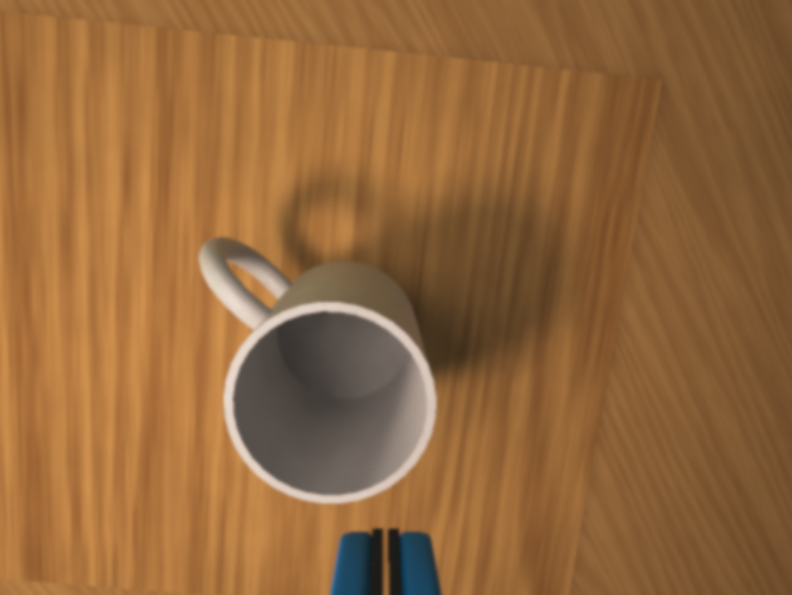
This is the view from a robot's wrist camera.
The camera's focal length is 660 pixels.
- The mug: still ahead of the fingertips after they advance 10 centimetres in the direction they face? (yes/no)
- yes
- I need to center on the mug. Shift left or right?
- left
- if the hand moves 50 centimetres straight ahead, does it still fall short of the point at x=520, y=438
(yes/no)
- no
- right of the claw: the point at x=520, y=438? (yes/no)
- yes
